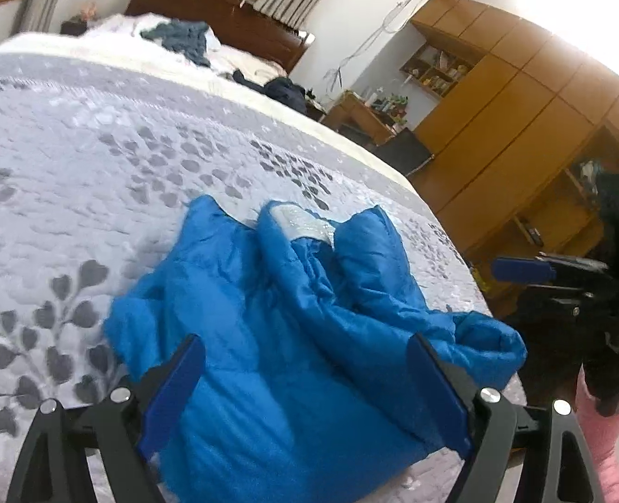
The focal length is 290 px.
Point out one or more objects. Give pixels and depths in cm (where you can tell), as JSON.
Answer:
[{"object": "blue padded jacket", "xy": [286, 353], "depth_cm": 17.1}, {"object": "bed", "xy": [72, 154], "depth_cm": 21.8}, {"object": "headboard", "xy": [230, 19]}]

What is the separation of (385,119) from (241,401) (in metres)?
2.978

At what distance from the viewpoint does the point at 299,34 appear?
2159 millimetres

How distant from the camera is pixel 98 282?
174 millimetres

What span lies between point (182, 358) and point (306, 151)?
1.812ft

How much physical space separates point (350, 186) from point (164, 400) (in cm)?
57.6

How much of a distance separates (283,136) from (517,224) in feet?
5.433

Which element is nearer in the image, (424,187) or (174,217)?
(174,217)

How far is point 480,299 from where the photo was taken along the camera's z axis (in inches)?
29.12

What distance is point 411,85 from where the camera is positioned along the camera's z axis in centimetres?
279.7

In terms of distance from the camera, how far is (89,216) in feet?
0.653

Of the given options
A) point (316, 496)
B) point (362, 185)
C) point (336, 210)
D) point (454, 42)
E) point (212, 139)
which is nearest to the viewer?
point (316, 496)

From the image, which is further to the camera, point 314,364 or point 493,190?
point 493,190

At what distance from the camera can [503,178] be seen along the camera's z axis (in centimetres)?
147.6

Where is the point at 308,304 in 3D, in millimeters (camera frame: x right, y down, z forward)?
(0, 33, 178)

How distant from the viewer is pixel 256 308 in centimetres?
18.8

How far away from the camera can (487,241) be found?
63.13 inches

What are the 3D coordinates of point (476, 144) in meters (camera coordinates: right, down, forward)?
(1.152, -0.757, 1.635)
